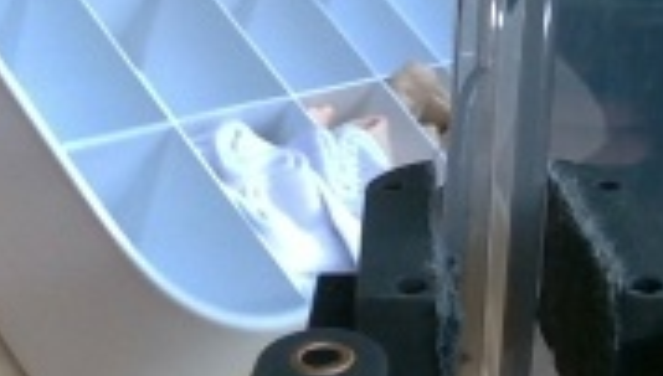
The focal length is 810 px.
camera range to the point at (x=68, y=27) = 0.281 meters
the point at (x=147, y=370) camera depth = 0.220 meters
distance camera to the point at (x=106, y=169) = 0.259 meters
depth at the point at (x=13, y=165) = 0.216 meters
